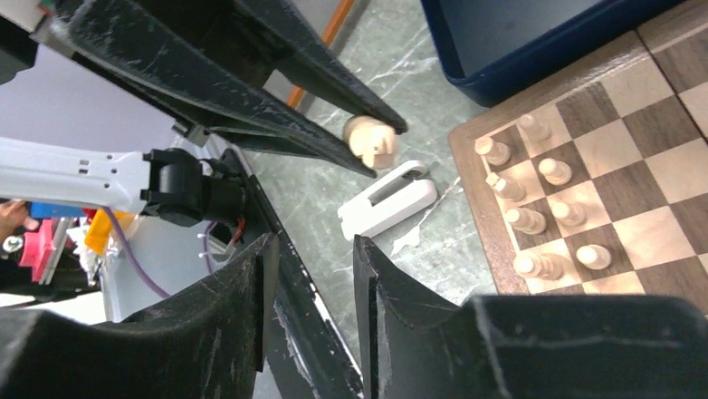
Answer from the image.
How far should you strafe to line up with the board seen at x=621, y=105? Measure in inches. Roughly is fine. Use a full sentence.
The lateral shift required before the jaws line up with the board seen at x=621, y=105 is 8 inches right.
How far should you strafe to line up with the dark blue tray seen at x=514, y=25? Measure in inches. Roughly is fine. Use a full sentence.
The lateral shift required before the jaws line up with the dark blue tray seen at x=514, y=25 is 6 inches right.
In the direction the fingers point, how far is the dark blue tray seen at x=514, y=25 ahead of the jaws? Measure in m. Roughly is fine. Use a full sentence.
Ignoring sideways offset, the dark blue tray seen at x=514, y=25 is ahead of the fingertips along the tool axis by 0.25 meters.
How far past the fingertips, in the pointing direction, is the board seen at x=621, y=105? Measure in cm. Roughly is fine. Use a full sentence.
Measured along the approach axis, the fingertips are short of the board seen at x=621, y=105 by 13 centimeters.
